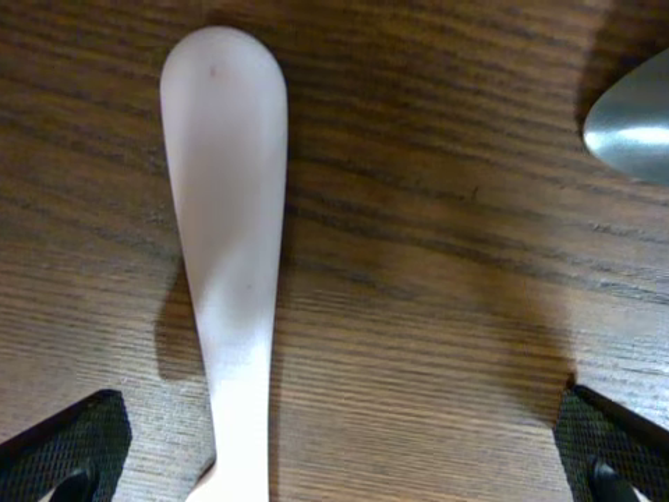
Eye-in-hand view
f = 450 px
- the pale white plastic handle located at (226, 237) left/right of gripper: left
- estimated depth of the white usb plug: not in this picture
